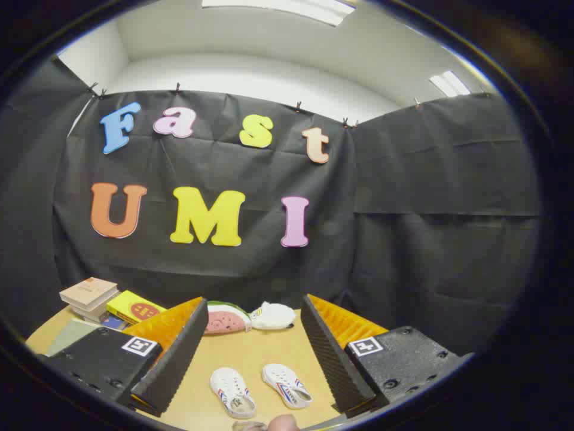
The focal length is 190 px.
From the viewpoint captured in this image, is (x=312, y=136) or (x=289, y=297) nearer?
(x=289, y=297)

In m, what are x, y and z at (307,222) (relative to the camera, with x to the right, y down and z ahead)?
(0.113, 0.043, 1.074)

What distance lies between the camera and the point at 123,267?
66.1 centimetres

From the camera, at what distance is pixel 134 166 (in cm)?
75.1

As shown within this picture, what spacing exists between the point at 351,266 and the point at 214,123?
4.241 feet

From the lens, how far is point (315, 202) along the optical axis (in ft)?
3.604

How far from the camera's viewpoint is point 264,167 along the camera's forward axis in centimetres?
102.2

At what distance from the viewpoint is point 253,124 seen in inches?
40.10

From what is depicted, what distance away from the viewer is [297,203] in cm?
106.6

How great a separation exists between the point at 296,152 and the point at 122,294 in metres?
1.227

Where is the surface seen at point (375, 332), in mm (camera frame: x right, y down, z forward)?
(58, 79, 86)

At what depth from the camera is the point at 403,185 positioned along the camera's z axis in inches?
35.01

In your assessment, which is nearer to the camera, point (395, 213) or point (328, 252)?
point (395, 213)

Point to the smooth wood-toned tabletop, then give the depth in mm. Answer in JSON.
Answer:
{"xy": [252, 353], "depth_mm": 474}

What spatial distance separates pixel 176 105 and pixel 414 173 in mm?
1432

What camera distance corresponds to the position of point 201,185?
879 millimetres

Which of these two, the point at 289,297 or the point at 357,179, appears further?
the point at 357,179

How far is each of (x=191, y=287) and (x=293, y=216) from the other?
2.240 feet
